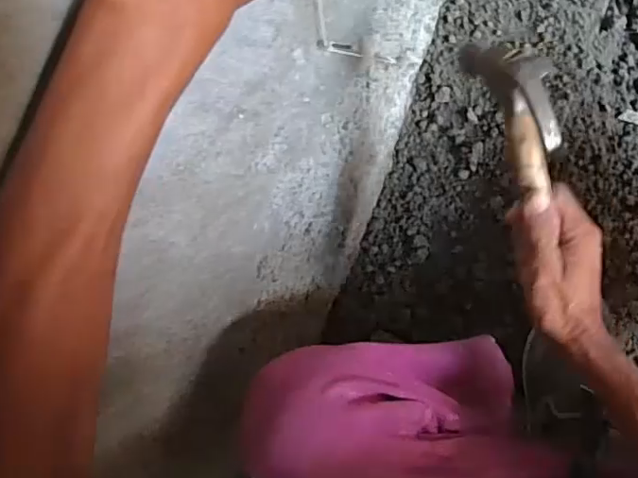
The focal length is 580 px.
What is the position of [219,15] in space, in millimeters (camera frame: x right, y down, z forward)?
(-40, -83, 209)

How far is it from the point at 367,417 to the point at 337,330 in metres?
0.43

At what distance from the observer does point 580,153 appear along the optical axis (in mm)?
622

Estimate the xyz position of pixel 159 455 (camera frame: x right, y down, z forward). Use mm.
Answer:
(-135, 180, 446)

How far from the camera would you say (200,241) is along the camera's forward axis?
1.272 ft

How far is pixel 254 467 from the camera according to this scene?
38.5 centimetres

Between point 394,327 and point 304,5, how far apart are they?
49.2 centimetres

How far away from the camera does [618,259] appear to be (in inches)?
24.79

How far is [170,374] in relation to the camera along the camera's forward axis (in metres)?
0.42

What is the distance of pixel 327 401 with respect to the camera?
371mm

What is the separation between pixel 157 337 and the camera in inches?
15.23

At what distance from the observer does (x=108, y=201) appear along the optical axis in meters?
0.21

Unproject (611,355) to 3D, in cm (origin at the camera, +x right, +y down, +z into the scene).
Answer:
(20.6, 9.2, 37.9)

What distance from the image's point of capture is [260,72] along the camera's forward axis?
0.36m
